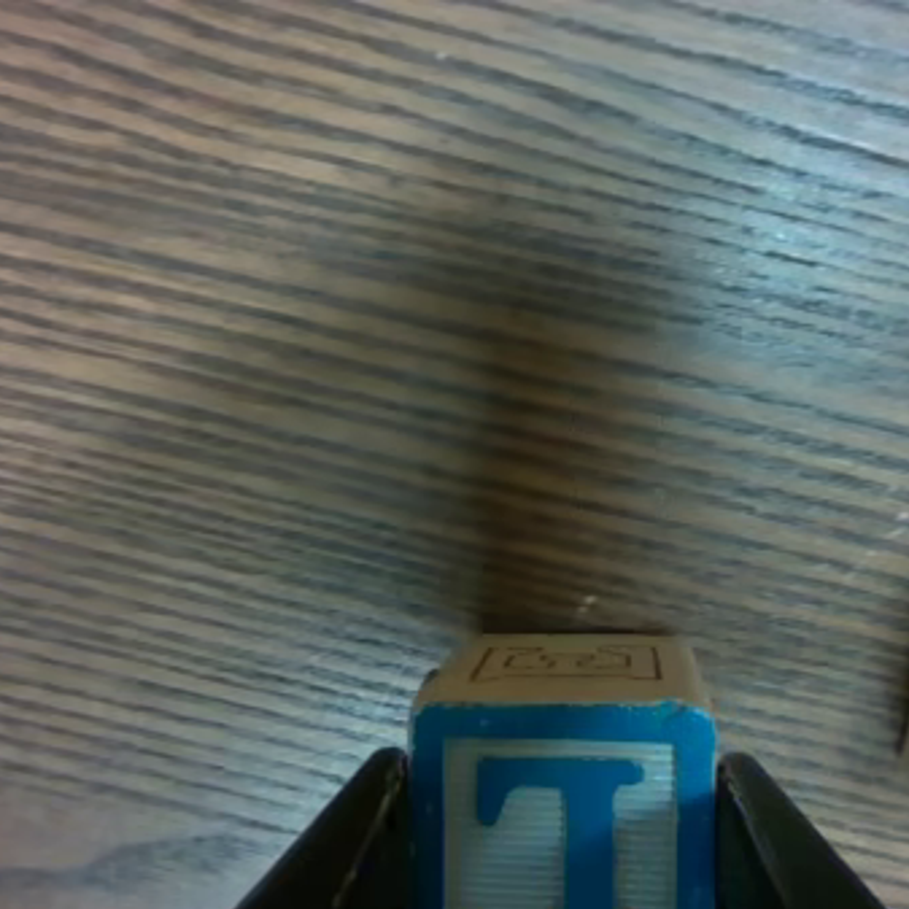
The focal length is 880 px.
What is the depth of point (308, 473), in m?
0.117
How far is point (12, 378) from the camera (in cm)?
11.6
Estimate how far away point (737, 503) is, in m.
0.116
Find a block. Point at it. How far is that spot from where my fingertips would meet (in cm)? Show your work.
Where the fingertips would meet: at (559, 803), depth ≈ 9.5 cm
Block: at (559, 716), depth ≈ 8.3 cm
Ahead = object depth - fingertip depth = 8.3 - 9.5 = -1.2 cm
Right of the fingertips ≈ 0.0 cm
Down from the fingertips ≈ -1.3 cm
Distance = sqrt(ahead^2 + right^2 + down^2) = sqrt((-1.2)^2 + 0.0^2 + (-1.3)^2) = 1.8 cm
